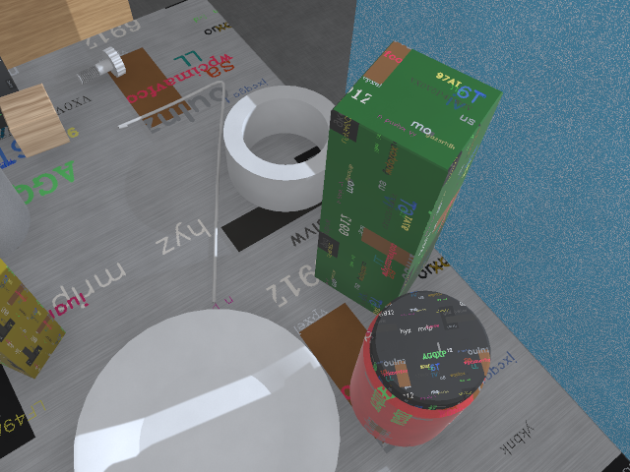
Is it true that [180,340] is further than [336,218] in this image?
Yes

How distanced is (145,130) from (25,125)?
10.5 centimetres

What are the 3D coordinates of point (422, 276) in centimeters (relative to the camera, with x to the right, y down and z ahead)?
(9.2, 3.5, 49.6)

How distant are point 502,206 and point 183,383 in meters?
0.545

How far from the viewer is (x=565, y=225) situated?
2.395ft

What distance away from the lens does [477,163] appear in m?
0.814

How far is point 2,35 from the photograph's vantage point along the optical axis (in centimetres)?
90.4

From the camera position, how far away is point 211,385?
43.7 centimetres

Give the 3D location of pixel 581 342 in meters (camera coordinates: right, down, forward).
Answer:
(0.375, 0.150, 0.820)

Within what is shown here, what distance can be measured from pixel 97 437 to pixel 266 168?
0.240 m

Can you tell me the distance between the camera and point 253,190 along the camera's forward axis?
0.507 m

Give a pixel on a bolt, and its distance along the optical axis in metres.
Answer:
[103,67], 0.579 metres

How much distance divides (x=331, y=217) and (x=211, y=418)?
0.171 m

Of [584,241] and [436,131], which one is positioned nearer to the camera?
[436,131]

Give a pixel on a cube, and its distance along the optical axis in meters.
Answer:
(32, 120), 0.512 meters

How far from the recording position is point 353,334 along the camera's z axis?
18.39 inches

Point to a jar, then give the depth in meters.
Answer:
(418, 368), 0.339 meters

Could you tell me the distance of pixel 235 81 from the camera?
0.603 m

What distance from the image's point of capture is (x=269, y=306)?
1.562ft
